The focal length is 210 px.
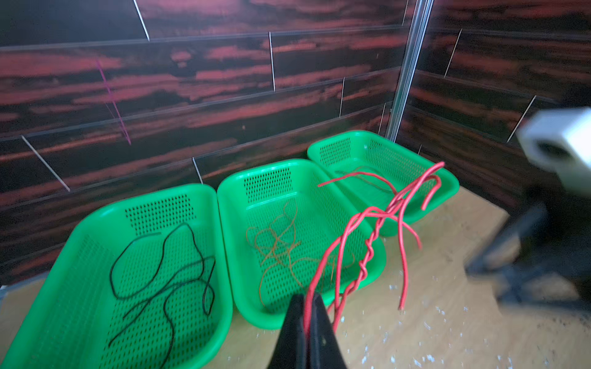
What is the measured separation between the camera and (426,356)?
1.099ft

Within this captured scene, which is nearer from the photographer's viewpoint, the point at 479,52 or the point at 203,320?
the point at 203,320

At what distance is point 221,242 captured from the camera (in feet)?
1.25

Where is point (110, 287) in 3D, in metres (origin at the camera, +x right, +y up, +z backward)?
(-0.388, -0.186, -0.413)

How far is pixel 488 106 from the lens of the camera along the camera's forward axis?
0.58 metres

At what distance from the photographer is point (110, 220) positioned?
45.2 centimetres

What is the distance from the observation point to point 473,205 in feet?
1.94

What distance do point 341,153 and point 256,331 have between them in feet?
1.79

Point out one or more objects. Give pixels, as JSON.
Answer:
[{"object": "twisted red cable", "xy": [368, 252]}]

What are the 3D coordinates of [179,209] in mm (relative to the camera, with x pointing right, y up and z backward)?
(-311, -51, -513)

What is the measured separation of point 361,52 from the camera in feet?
1.98

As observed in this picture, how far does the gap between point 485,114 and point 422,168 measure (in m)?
0.23

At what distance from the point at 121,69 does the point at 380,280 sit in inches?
24.00

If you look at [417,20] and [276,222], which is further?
[417,20]

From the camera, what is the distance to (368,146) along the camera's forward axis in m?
0.73

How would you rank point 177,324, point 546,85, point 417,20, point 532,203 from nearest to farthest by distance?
1. point 532,203
2. point 177,324
3. point 546,85
4. point 417,20

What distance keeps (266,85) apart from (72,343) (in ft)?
1.84

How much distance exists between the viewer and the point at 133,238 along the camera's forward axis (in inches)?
19.30
